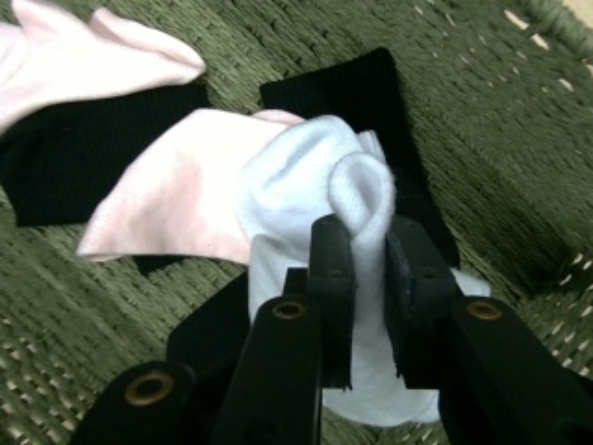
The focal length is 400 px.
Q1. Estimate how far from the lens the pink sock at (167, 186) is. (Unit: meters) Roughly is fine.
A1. 0.21 meters

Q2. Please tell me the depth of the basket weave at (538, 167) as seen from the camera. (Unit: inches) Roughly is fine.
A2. 7 inches

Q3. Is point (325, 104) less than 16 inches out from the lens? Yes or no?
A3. Yes

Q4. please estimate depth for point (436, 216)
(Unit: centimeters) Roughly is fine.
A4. 22 centimeters

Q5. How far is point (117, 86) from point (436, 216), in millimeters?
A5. 184 millimeters

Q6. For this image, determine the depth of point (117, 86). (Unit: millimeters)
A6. 218 millimeters

